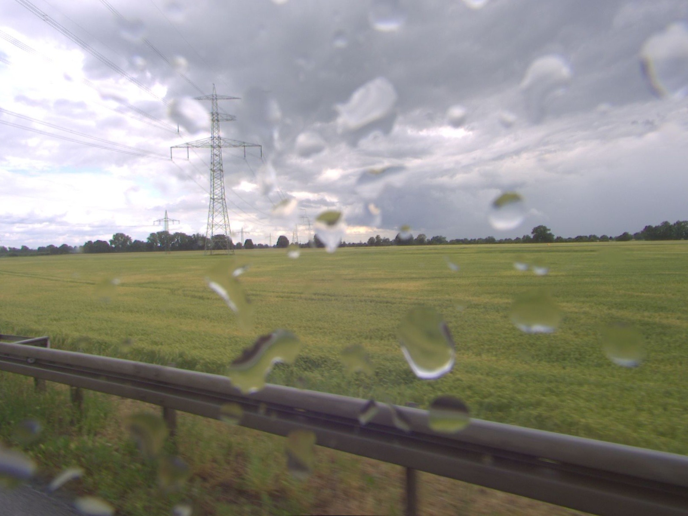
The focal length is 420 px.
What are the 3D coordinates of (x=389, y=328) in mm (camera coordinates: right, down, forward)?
(1415, 2108, 13129)

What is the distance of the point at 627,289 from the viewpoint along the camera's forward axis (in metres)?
24.6

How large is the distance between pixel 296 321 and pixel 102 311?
9152 mm

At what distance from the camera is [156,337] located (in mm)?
11341

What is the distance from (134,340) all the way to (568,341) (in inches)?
455

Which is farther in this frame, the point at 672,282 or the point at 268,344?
the point at 672,282

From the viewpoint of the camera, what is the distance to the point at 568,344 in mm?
11209

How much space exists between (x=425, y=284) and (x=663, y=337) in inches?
687

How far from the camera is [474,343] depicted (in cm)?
1131

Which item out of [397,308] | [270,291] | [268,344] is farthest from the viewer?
[270,291]

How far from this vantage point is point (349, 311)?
1672 centimetres

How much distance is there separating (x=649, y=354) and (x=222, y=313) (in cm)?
1371

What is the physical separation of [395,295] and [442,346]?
1145 cm

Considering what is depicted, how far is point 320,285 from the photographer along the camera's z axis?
97.9 feet

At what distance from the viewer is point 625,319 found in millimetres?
14558

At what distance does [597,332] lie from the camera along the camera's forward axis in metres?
12.3

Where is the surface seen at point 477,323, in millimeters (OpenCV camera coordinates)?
(4312, 2032, 13645)

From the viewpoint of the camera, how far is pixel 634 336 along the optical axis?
38.6 feet

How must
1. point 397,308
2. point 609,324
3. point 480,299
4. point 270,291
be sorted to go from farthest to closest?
1. point 270,291
2. point 480,299
3. point 397,308
4. point 609,324

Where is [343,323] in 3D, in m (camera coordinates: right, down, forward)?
(-0.03, 2.13, 14.34)

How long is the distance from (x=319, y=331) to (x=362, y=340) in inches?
78.9

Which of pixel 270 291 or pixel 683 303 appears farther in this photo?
pixel 270 291

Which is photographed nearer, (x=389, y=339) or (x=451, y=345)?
(x=451, y=345)
